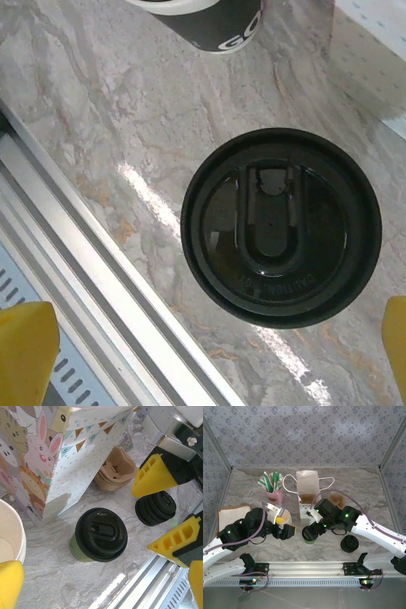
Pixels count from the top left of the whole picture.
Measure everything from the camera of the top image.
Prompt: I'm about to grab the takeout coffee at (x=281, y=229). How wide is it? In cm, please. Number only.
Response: 8.8

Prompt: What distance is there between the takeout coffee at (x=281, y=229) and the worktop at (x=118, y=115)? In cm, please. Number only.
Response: 20.7

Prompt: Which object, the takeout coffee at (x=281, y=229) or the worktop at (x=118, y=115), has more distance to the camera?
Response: worktop

